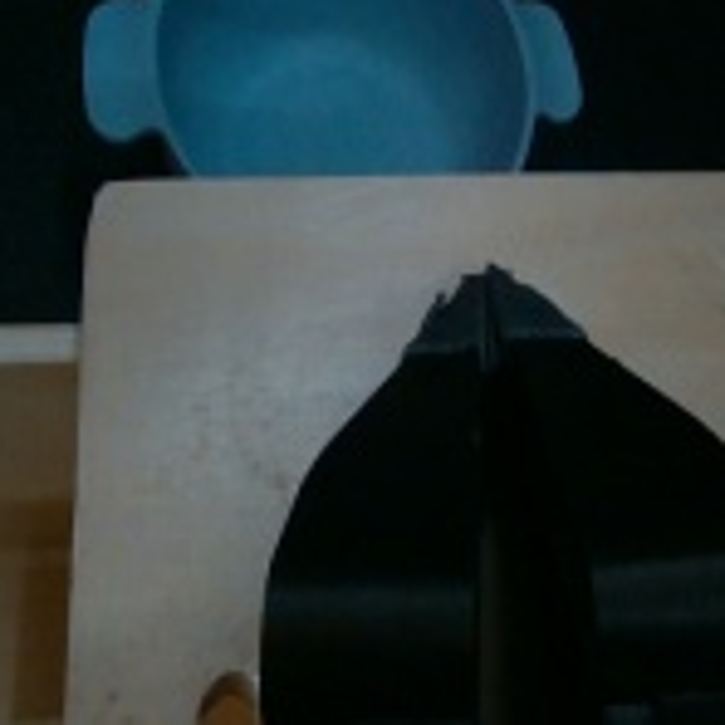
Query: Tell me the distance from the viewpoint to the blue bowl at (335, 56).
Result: 36.2 cm
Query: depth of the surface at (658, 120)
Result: 38.7 cm
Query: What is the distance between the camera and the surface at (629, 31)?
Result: 40.8 cm
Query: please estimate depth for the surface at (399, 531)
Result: 8.1 cm
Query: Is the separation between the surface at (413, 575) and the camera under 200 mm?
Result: Yes
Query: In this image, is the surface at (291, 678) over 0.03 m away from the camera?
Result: Yes
